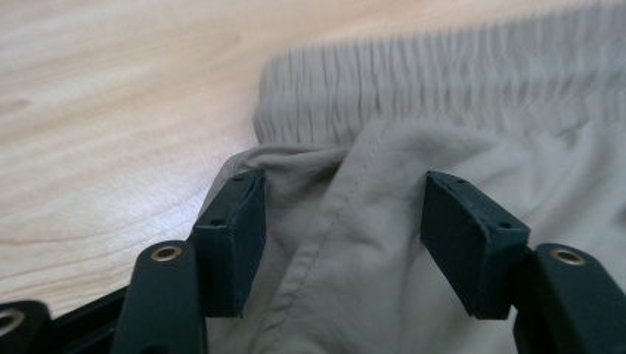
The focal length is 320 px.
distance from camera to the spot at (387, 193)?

10.9 cm.

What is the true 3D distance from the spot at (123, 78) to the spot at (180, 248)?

11.8 cm.

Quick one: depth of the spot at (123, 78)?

14.9 cm.

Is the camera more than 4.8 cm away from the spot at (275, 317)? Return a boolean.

True

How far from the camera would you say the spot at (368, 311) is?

9.4 cm.

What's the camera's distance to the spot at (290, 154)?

12.3 cm.

